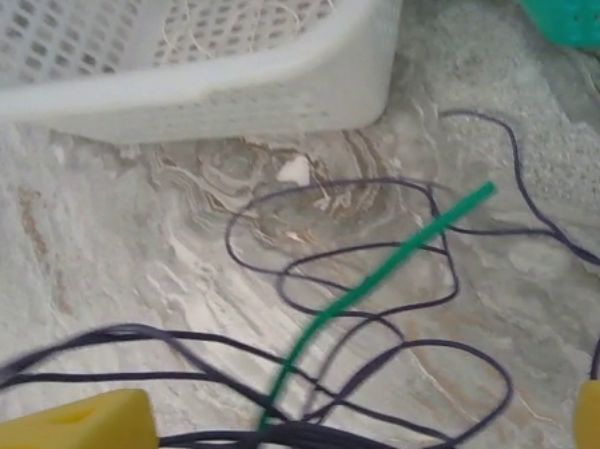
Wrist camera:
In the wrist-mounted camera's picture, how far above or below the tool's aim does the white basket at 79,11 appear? Up 0.048 m.
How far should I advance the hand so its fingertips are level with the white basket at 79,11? 0.288 m.
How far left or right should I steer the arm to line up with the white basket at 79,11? Left 0.180 m.
